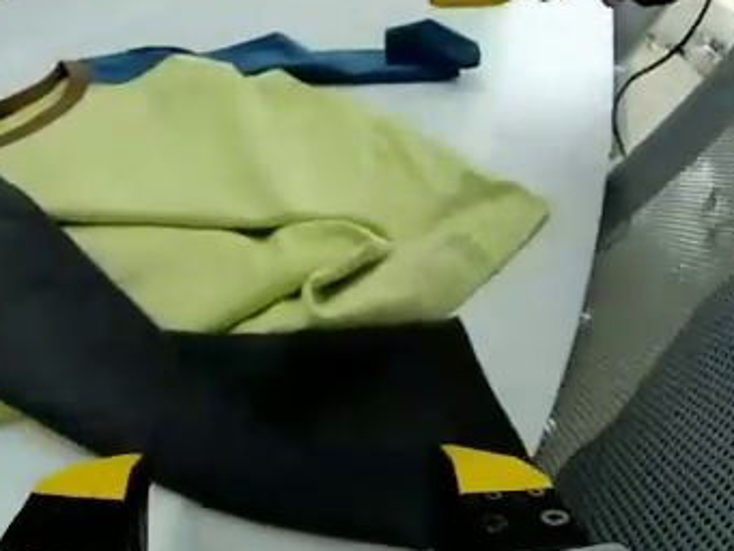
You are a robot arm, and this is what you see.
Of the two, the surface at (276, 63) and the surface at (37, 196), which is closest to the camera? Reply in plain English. It's the surface at (37, 196).
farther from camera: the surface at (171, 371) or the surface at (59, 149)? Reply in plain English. The surface at (59, 149), I'd say.
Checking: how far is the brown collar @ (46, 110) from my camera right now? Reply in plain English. 27.3 centimeters from the camera.
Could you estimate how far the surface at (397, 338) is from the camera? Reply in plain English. I'd estimate 18.6 centimeters.
